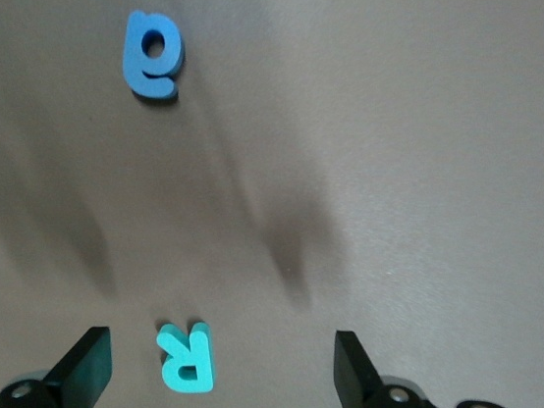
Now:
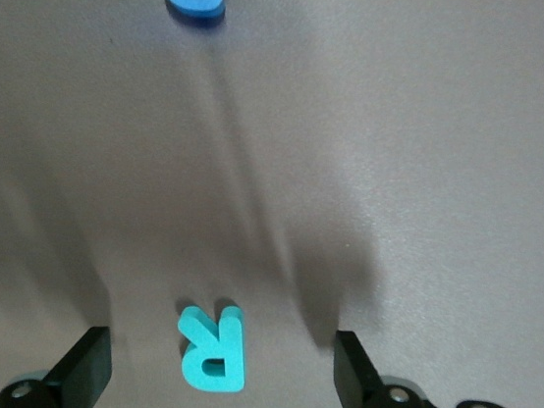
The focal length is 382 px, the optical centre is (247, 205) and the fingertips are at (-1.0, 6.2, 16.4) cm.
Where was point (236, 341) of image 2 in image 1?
[204, 351]
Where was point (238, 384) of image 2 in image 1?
[208, 386]
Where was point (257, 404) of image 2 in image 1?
[227, 401]
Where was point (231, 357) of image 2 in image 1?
[201, 364]
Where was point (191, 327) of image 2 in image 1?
[168, 341]
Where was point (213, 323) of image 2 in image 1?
[185, 337]
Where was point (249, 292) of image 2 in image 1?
[214, 309]
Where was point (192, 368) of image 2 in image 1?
[171, 374]
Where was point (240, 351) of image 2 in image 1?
[208, 359]
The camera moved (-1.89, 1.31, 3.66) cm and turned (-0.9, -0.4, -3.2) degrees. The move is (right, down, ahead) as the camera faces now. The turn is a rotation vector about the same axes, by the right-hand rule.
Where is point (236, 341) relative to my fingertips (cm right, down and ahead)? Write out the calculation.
In image 1: (204, 351)
Lens distortion: small
With the camera's turn undone = (204, 351) rotated by (0.9, 0.4, 3.2) degrees = (199, 342)
Parallax in x = 199 - 236 = -37 px
Pixels from centre = 199 - 247 = -48 px
Depth = (focal length × move right - pixels from centre × move ahead) / parallax = (382 × (-1.89) - (-48) × 3.66) / (-37) = (-721.98 - (-175.68)) / (-37) = -546.3 / (-37) = 14.8 cm
Right of the camera = (x - centre x) × depth / focal length = (236 - 247) × 14.8 / 382 = -0.4 cm
Down from the camera = (y - centre y) × depth / focal length = (341 - 205) × 14.8 / 382 = 5.3 cm
Offset = (right, down, depth) - fingertips = (-0.4, 5.3, 14.8) - (-1.0, 6.2, 16.4) = (0.6, -0.9, -1.6) cm
Between the fingers? maybe
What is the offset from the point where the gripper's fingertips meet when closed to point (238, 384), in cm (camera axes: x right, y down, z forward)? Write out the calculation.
In image 1: (208, 386)
Lens distortion: small
With the camera's turn undone = (208, 386) rotated by (0.9, 0.4, 3.2) degrees = (201, 376)
Parallax in x = 201 - 238 = -37 px
Pixels from centre = 201 - 247 = -46 px
Depth = (focal length × move right - pixels from centre × move ahead) / parallax = (382 × (-1.89) - (-46) × 3.66) / (-37) = (-721.98 - (-168.36)) / (-37) = -553.62 / (-37) = 15.0 cm
Right of the camera = (x - centre x) × depth / focal length = (238 - 247) × 15.0 / 382 = -0.4 cm
Down from the camera = (y - centre y) × depth / focal length = (384 - 205) × 15.0 / 382 = 7.0 cm
Offset = (right, down, depth) - fingertips = (-0.4, 7.0, 15.0) - (-1.0, 6.2, 16.4) = (0.6, 0.8, -1.4) cm
Between the fingers? yes
